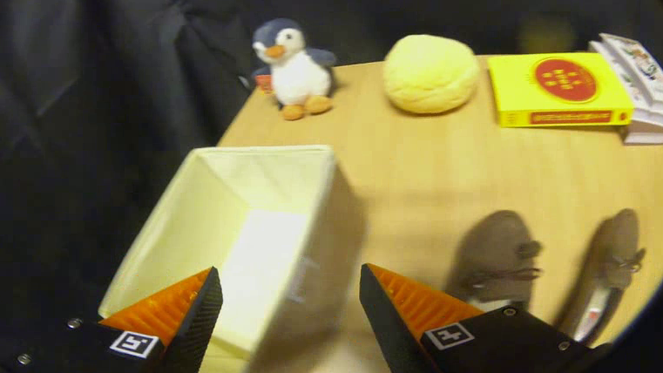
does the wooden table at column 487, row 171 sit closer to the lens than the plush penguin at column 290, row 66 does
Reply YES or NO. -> YES.
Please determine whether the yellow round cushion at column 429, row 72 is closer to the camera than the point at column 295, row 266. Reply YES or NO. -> NO.
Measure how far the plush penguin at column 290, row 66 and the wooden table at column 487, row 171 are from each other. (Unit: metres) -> 0.415
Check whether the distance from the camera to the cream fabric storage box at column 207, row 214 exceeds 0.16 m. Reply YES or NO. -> YES.
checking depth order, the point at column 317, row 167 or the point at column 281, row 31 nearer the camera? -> point at column 317, row 167
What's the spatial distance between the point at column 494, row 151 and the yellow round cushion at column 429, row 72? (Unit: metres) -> 0.169
